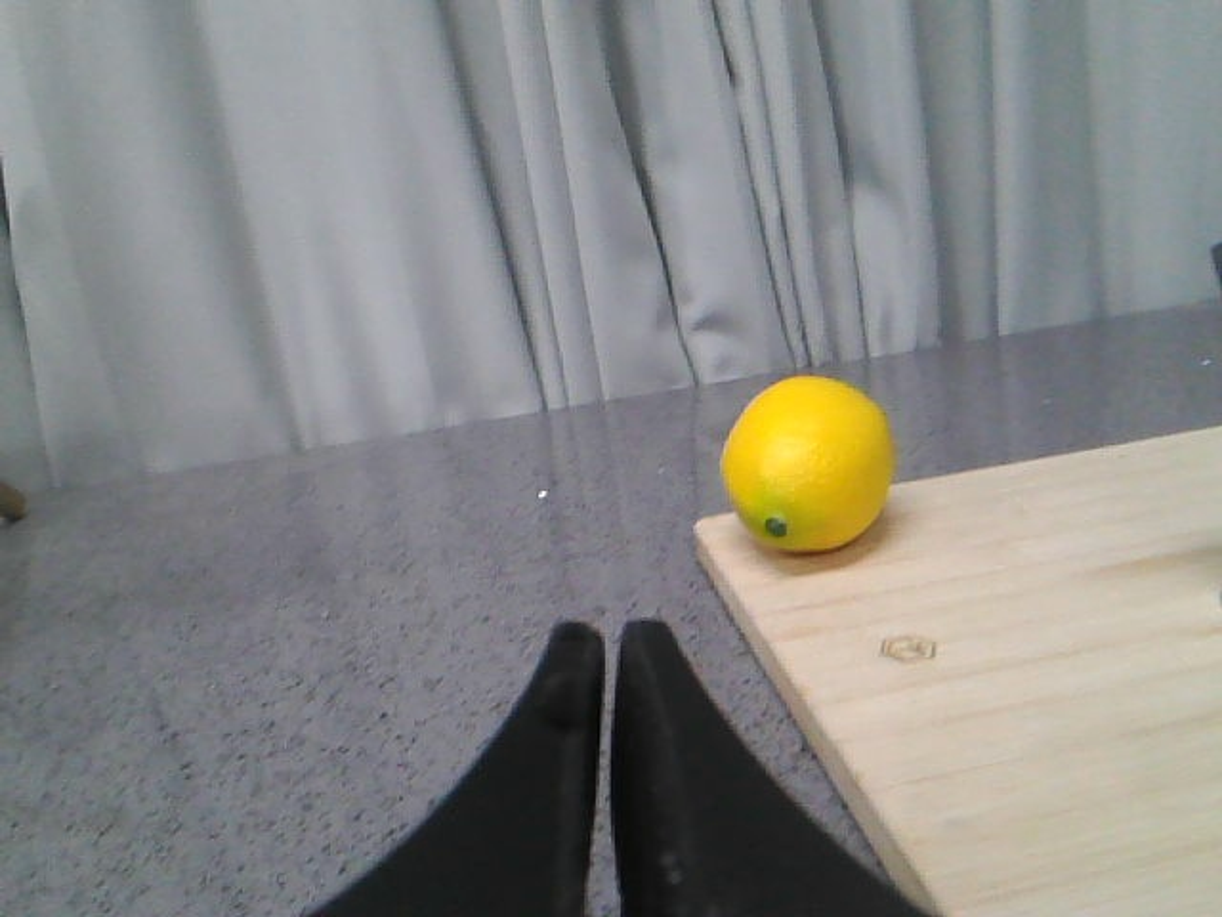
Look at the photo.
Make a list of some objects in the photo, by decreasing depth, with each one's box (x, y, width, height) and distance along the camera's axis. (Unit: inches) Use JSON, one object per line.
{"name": "gray curtain", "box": [0, 0, 1222, 487], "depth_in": 27.6}
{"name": "yellow lemon", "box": [722, 376, 173, 176], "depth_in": 13.8}
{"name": "wooden cutting board", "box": [695, 428, 527, 489], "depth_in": 11.0}

